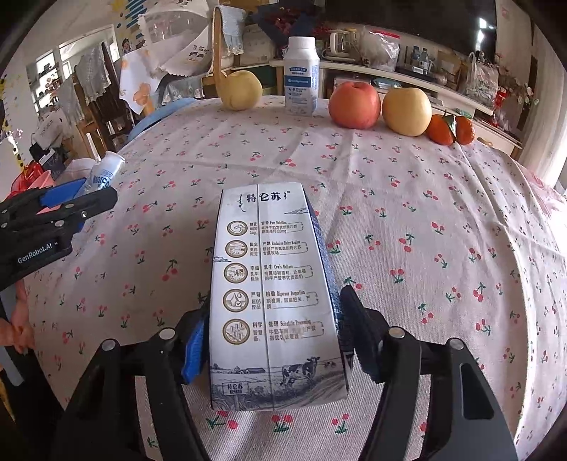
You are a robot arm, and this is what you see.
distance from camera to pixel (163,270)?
140 millimetres

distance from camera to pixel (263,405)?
63 millimetres

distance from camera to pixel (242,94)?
311 millimetres

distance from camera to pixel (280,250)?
106 millimetres

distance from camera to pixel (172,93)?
1105 millimetres

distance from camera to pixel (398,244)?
145 millimetres

